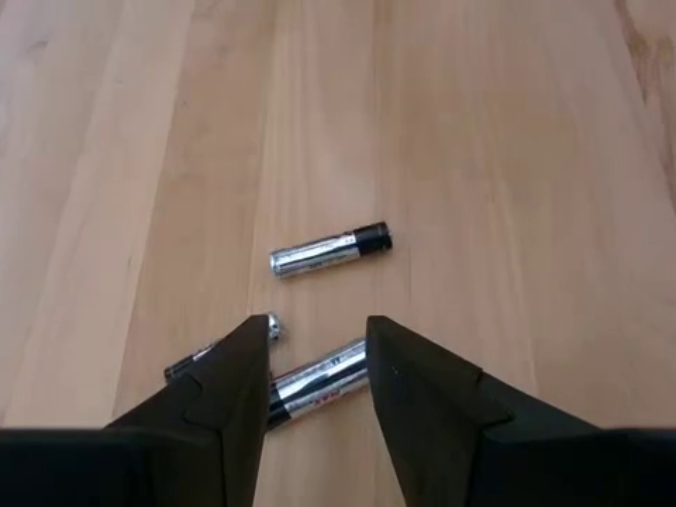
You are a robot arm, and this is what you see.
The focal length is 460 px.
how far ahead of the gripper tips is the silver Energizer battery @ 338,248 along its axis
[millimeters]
About 53 mm.
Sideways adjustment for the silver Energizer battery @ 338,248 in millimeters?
8 mm to the right.
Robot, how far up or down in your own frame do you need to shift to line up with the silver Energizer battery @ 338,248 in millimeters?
5 mm up.
